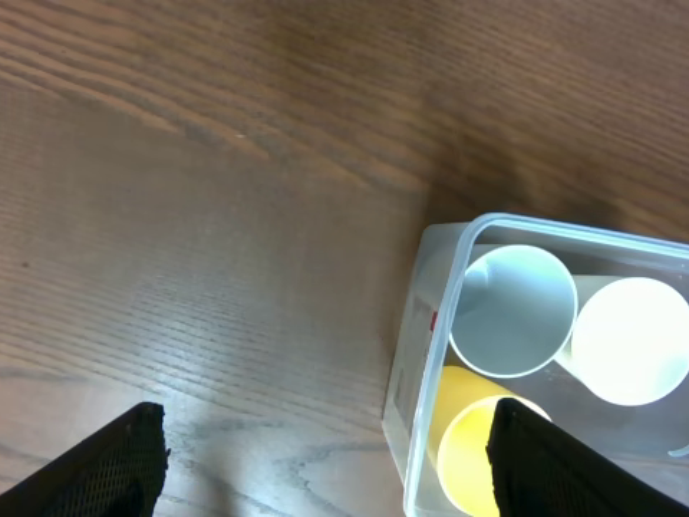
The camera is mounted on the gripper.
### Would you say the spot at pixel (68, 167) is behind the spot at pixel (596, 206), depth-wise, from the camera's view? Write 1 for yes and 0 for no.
0

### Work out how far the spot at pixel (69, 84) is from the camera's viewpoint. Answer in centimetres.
28.9

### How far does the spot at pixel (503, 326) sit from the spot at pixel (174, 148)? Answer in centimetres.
25.1

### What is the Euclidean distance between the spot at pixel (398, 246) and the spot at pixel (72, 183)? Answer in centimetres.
22.7

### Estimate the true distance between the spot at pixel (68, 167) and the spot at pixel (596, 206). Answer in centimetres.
38.1

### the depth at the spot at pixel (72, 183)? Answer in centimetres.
29.8

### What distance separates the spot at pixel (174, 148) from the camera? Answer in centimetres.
30.6

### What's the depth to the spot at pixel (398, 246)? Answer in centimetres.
34.3

